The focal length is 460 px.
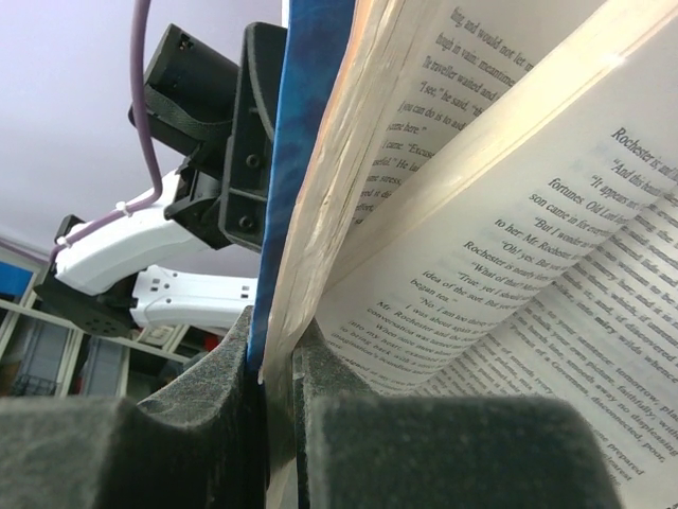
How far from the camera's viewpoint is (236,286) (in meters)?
0.532

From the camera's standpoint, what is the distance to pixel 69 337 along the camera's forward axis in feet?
7.936

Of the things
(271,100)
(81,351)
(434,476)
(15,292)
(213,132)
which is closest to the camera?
(434,476)

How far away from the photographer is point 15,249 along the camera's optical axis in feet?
2.165

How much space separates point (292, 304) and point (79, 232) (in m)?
0.428

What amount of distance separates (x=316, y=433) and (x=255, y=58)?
0.651 feet

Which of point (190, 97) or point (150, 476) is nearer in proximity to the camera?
point (150, 476)

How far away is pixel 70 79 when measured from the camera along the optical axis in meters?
0.579

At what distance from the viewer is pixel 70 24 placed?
21.50 inches

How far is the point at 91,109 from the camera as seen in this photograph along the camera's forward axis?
60.8 centimetres

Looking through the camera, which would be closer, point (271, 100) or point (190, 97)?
point (271, 100)

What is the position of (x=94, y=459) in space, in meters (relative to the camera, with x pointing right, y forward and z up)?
(-0.017, 0.030, -0.014)

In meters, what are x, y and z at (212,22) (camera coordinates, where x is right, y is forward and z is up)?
(-0.171, 0.604, 0.311)

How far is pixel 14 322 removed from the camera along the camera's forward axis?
7.280ft

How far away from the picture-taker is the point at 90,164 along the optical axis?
65.3 cm

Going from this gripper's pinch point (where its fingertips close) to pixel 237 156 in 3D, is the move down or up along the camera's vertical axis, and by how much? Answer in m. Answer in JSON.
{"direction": "up", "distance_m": 0.067}

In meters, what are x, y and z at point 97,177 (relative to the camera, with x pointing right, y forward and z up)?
(-0.366, 0.666, 0.117)

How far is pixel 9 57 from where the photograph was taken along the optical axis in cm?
54.8

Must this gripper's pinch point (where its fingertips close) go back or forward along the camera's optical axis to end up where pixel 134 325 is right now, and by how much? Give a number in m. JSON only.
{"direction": "forward", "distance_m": 0.364}

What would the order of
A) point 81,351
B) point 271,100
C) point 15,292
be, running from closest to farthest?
point 271,100 → point 15,292 → point 81,351

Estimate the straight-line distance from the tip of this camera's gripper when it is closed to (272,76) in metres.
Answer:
0.113

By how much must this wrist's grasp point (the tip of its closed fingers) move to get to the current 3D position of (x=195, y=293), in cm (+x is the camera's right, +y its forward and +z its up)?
(-14.8, 37.1, -2.5)

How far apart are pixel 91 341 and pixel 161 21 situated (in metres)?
2.463

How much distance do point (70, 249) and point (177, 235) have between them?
149 millimetres

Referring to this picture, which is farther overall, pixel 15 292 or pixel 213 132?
pixel 15 292

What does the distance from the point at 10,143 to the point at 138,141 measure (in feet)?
0.579
